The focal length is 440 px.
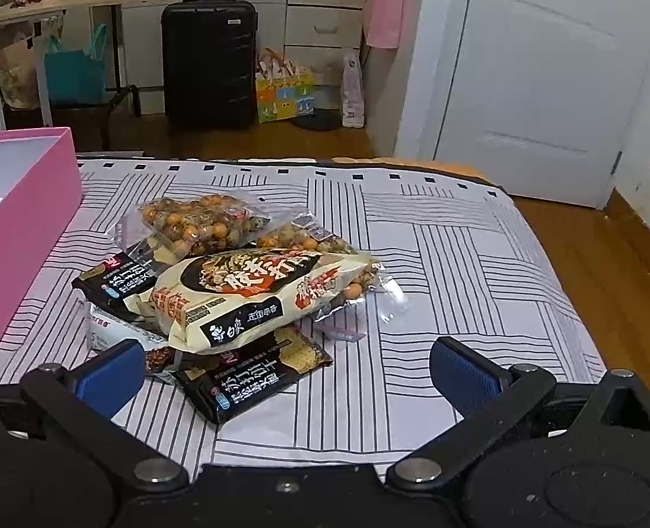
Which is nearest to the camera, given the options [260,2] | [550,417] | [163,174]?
[550,417]

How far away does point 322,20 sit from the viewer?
1701 mm

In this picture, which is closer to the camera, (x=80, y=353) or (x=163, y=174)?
(x=80, y=353)

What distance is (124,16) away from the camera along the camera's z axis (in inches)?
58.07

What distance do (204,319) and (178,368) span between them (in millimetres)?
83

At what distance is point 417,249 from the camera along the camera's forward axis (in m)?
0.520

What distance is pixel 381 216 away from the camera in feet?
1.848

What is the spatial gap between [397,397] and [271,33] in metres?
1.754

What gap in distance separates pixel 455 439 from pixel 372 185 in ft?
1.898

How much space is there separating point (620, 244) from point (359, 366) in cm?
160.2

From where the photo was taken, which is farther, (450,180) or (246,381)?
(450,180)

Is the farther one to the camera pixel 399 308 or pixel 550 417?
pixel 399 308

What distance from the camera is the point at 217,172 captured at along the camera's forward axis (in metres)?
0.627

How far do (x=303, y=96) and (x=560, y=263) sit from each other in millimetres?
1247

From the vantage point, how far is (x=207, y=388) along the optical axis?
0.328 metres

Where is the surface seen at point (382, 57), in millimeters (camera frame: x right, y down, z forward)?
(233, -780, 1554)

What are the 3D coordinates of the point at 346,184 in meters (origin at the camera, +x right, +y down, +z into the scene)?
(0.032, -0.114, 0.629)

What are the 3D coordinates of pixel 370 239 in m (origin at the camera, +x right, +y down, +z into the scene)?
(0.055, -0.028, 0.527)

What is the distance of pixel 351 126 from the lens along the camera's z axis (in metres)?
1.892

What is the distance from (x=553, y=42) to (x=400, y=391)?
1.374 metres

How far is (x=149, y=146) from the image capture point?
157.3 cm

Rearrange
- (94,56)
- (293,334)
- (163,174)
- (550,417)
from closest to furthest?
(550,417) → (293,334) → (163,174) → (94,56)

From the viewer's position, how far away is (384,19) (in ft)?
4.381
